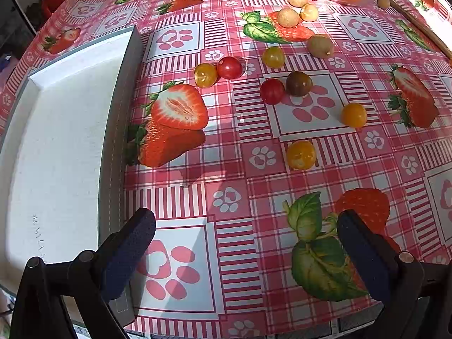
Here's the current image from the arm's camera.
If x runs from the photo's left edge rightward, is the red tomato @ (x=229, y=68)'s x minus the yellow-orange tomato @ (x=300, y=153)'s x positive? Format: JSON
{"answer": "no"}
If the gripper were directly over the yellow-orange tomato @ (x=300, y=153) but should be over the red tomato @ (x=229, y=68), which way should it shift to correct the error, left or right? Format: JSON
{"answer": "left"}
